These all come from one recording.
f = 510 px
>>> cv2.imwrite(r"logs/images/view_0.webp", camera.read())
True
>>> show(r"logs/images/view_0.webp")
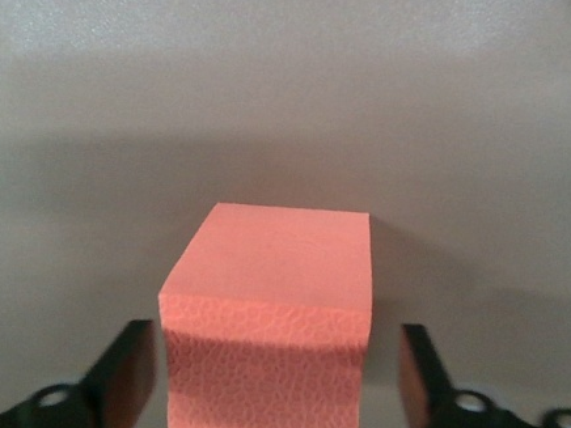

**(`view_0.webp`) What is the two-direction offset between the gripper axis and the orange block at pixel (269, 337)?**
Left by 0.1 cm, then up by 1.8 cm

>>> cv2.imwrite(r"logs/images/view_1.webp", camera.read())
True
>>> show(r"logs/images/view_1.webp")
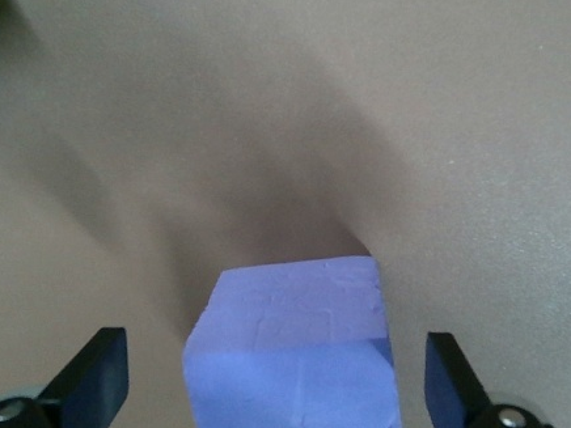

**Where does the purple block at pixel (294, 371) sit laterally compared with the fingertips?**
Right by 0.6 cm

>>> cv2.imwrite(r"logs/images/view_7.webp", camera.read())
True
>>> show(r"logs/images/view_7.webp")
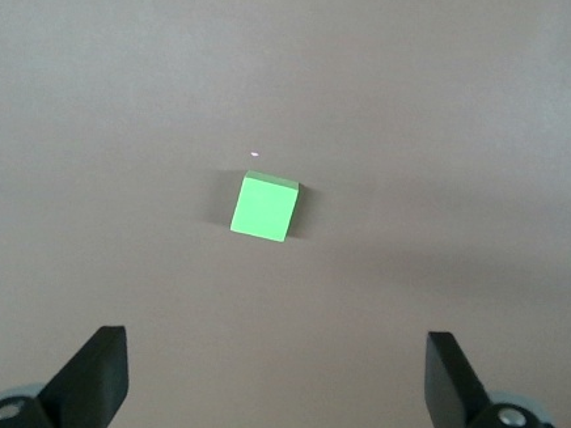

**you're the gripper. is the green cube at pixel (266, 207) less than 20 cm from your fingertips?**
Nope

